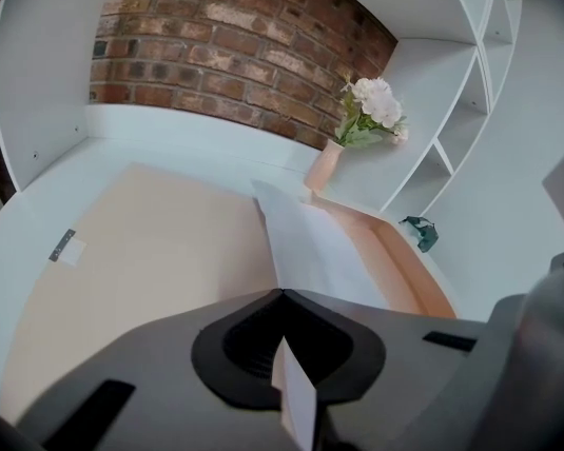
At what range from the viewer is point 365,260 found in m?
0.264

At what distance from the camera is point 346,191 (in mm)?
423

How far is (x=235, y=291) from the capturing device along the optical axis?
0.487 feet

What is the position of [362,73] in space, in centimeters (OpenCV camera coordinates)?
(25.1, -46.9, 33.4)

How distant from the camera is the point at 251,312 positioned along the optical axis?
0.079 metres

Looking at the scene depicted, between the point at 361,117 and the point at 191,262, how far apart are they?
0.362 m

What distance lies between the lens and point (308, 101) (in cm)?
38.1

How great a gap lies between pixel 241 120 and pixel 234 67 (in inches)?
5.51

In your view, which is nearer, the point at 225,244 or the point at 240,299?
the point at 240,299

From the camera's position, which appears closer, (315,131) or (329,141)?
(329,141)

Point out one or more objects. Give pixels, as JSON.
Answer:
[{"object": "sheet", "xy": [311, 249]}]

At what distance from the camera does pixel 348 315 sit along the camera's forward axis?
2.83 inches

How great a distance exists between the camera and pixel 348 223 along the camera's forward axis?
309mm

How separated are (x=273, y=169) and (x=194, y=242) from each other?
302 mm

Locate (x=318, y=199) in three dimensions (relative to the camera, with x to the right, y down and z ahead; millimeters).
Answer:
(64, -44, 266)

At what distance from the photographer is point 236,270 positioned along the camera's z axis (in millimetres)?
165

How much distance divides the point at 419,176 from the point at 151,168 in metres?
0.738

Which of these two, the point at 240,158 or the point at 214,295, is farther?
the point at 240,158
